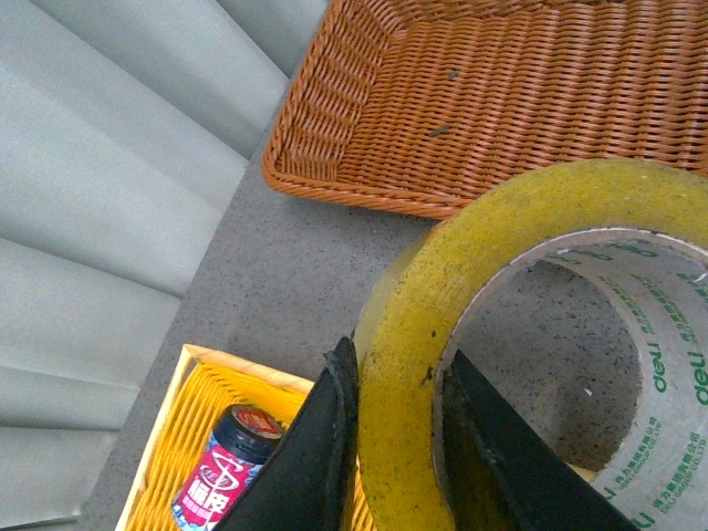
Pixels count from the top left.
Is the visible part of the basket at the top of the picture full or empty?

The visible part of that basket is empty.

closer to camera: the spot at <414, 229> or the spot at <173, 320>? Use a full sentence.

Between the spot at <414, 229> and the spot at <173, 320>, the one closer to the camera is the spot at <414, 229>.

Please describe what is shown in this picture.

A dark gripper holds a large roll of tape above a grey surface, with a brown woven basket at the top and a yellow basket containing a small, pink-labelled container at the lower left.

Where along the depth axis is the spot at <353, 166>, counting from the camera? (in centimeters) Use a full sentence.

Looking through the camera, the spot at <353, 166> is about 38.0 cm away.

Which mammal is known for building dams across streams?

The beaver.

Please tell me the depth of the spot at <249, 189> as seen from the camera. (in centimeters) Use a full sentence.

Looking through the camera, the spot at <249, 189> is about 46.6 cm away.

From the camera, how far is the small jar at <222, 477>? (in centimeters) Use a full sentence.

From the look of it, the small jar at <222, 477> is 28.2 cm from the camera.

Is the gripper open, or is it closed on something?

Closed on an object.

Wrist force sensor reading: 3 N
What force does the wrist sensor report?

3 N

